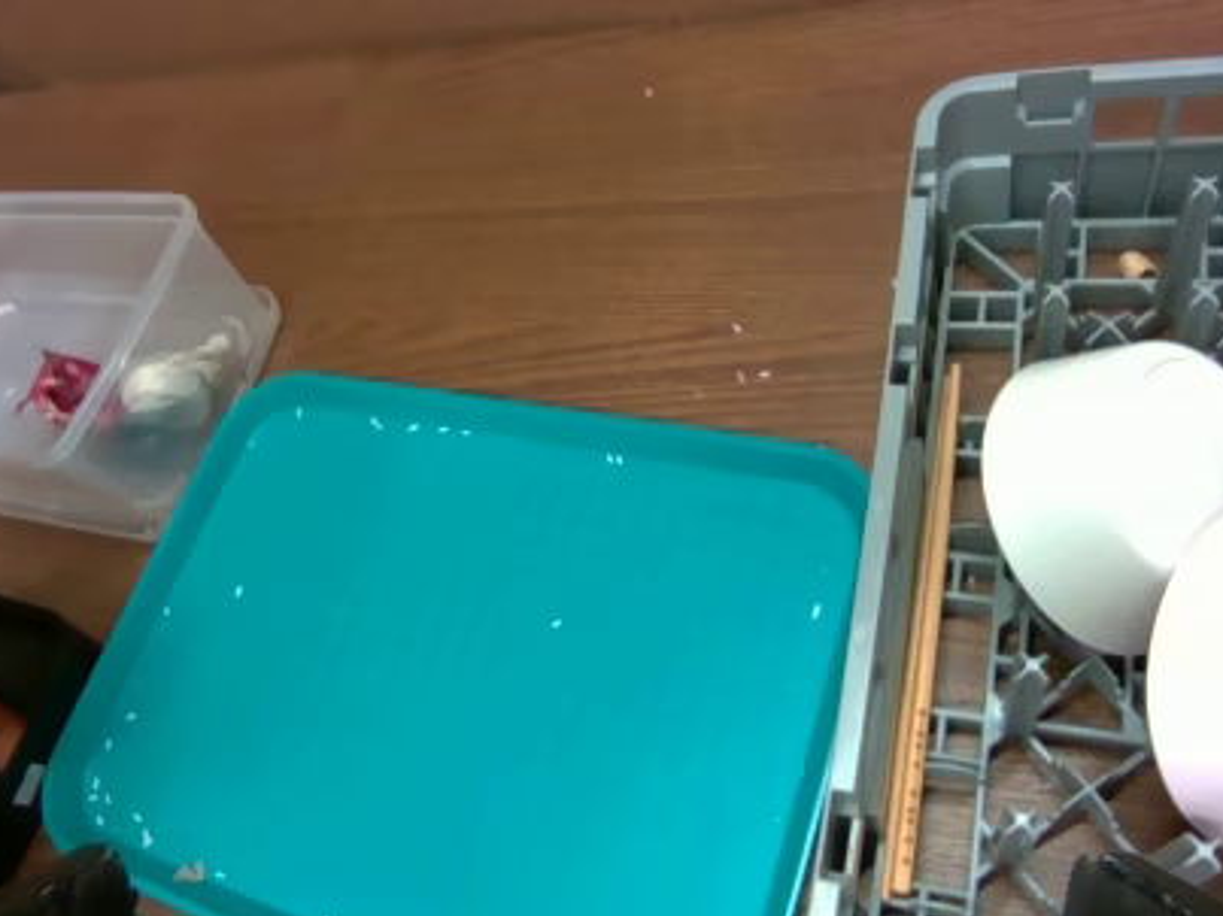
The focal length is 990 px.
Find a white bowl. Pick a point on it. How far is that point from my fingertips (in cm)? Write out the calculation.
Where the fingertips would meet: at (599, 902), depth ≈ 9.5 cm
White bowl: at (1127, 441), depth ≈ 32.5 cm
Ahead = object depth − fingertip depth = 32.5 − 9.5 = 23.0 cm
Right of the fingertips ≈ 17.5 cm
Down from the fingertips ≈ -6.8 cm
Straight-line distance = √(ahead² + right² + down²) = √(23.0² + 17.5² + (-6.8)²) = 29.7 cm
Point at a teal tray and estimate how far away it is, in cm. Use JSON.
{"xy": [459, 708], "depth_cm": 49.5}
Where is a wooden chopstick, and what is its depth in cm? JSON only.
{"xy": [936, 514], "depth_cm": 44.1}
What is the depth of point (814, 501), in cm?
48.4
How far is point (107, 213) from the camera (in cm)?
61.2
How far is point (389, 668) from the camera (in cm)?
51.7
